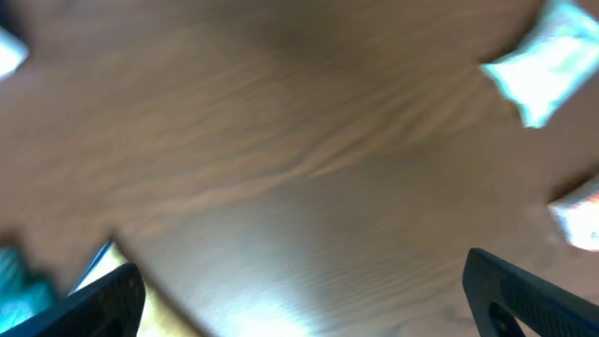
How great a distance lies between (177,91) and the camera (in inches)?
12.98

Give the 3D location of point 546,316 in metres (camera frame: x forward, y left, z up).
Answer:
(0.063, -0.049, -0.030)

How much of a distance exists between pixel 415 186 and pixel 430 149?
0.043 m

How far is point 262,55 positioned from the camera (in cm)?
33.8

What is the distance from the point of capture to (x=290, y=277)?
33.6cm

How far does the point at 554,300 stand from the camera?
64 mm

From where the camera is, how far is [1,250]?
0.312 m

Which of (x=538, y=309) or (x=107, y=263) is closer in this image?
(x=538, y=309)

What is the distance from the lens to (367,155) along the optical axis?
344 mm

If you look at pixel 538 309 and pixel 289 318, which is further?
pixel 289 318

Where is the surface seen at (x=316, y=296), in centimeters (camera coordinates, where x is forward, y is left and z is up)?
(33.8, -1.8, -13.6)

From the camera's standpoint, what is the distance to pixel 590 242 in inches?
13.63

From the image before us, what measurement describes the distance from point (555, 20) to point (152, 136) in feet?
1.524

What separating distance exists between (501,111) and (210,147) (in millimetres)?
325

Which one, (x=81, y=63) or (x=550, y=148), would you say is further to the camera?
(x=550, y=148)

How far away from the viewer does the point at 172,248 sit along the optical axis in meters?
0.327

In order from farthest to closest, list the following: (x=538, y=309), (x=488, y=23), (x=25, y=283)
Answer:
(x=488, y=23)
(x=25, y=283)
(x=538, y=309)

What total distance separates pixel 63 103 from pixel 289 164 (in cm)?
24.2

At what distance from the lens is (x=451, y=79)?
13.92 inches

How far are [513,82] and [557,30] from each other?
7.9 cm

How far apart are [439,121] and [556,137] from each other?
0.141m

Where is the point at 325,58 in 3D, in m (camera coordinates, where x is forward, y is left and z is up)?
(0.343, -0.029, 0.119)

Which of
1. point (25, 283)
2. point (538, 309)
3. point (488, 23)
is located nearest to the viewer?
point (538, 309)
